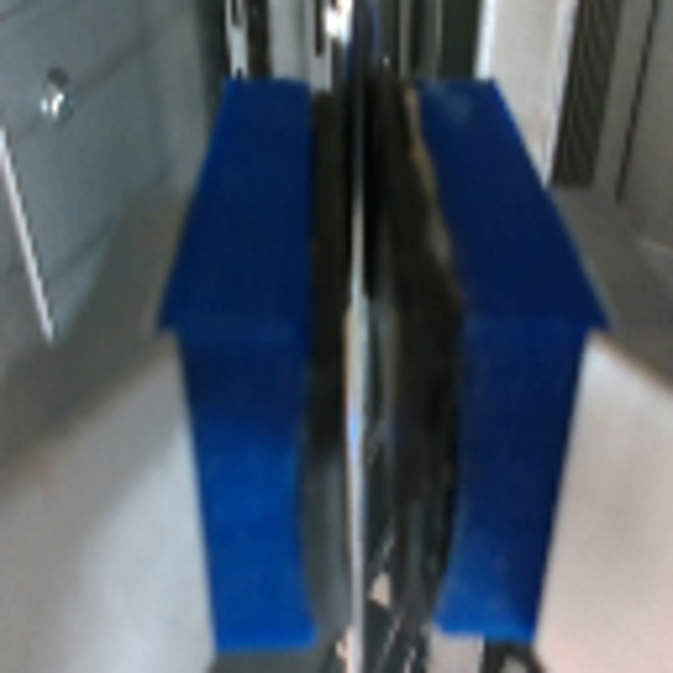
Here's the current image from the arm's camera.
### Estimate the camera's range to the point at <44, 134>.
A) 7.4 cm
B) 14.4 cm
B) 14.4 cm

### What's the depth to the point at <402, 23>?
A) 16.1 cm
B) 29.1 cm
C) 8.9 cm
B) 29.1 cm

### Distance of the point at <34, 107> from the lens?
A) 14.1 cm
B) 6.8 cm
A) 14.1 cm

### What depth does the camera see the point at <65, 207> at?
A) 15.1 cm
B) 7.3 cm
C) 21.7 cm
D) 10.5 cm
A) 15.1 cm

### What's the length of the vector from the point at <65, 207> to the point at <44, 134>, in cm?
1.3 cm

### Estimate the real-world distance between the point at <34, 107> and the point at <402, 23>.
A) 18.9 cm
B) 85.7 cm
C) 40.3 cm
A) 18.9 cm

